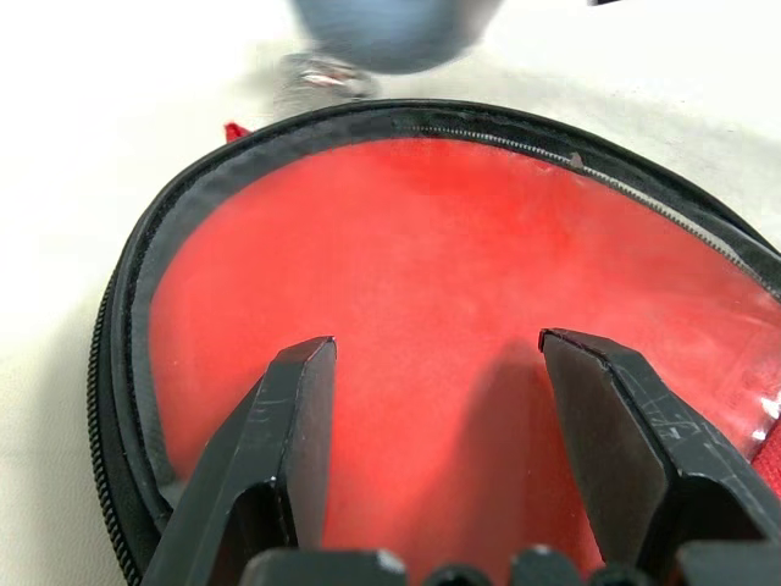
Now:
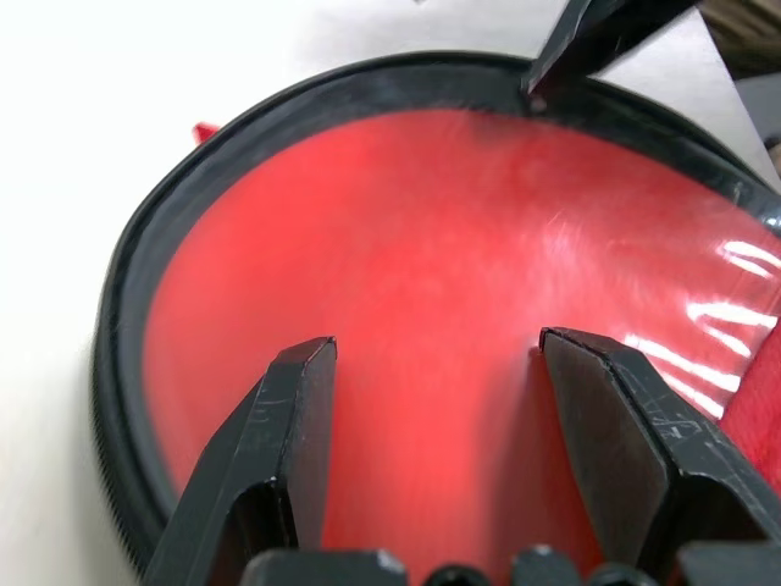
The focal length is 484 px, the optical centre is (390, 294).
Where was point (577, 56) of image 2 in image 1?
moved
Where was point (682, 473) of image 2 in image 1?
on the gripper
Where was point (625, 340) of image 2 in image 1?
hidden
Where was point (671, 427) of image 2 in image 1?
on the gripper
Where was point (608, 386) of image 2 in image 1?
on the gripper
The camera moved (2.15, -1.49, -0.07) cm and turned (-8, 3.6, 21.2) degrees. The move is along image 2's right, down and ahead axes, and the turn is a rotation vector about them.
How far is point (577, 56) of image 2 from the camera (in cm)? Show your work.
In image 1: it moved, so can't triangulate
Estimated depth ≈ 14.0 cm
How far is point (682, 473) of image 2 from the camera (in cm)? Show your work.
In image 1: it moves with the camera, so can't triangulate
Estimated depth ≈ 5.9 cm
